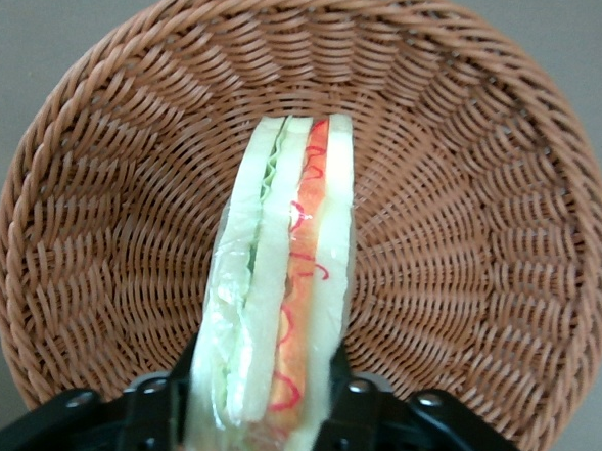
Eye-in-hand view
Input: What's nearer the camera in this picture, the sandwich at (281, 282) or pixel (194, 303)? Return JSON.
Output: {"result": "sandwich at (281, 282)"}
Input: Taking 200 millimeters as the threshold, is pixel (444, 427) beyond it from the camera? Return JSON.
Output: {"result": false}
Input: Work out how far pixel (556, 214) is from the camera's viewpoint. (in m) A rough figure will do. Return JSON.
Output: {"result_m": 0.19}
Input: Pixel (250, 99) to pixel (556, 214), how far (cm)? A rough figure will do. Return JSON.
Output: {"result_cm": 16}
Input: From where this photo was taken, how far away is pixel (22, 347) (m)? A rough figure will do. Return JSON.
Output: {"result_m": 0.19}
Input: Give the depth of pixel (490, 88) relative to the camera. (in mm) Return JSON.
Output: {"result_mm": 177}
